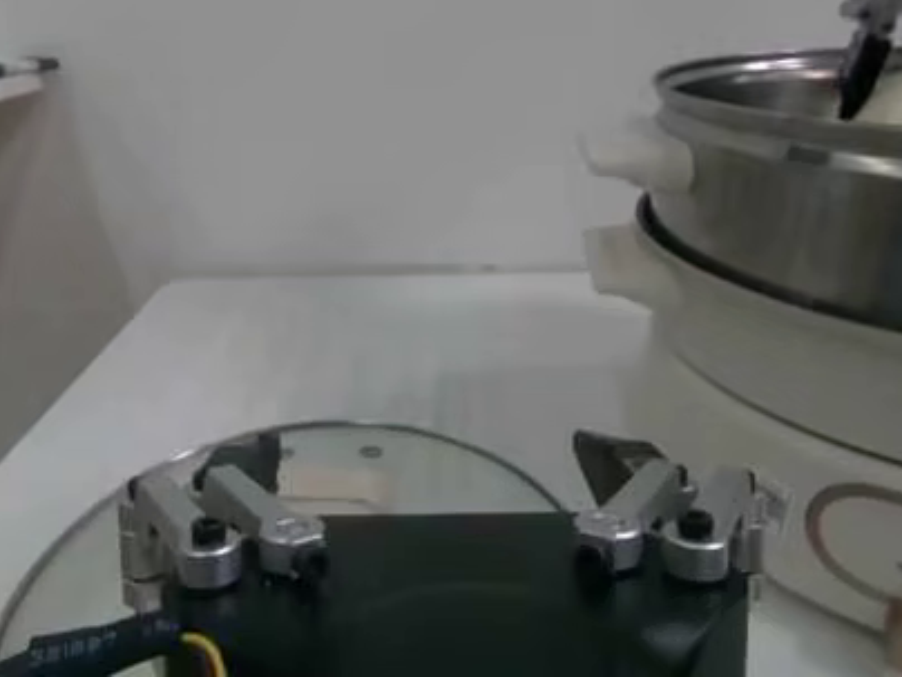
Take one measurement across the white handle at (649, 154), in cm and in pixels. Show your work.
Physical size ≈ 4.7 cm
Edge pixels: (583, 154), (691, 154)
Size in pixels = 691 - 583 = 108 px
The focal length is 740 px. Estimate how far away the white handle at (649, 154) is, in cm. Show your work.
Depth = focal length × physical size / size in pixels = 740 × 4.7 / 108 = 32.2 cm
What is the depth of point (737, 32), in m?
0.62
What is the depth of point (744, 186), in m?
0.29
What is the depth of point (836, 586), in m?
0.30
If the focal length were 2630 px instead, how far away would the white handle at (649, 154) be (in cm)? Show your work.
Depth = focal length × physical size / size in pixels = 2630 × 4.7 / 108 = 114.5 cm
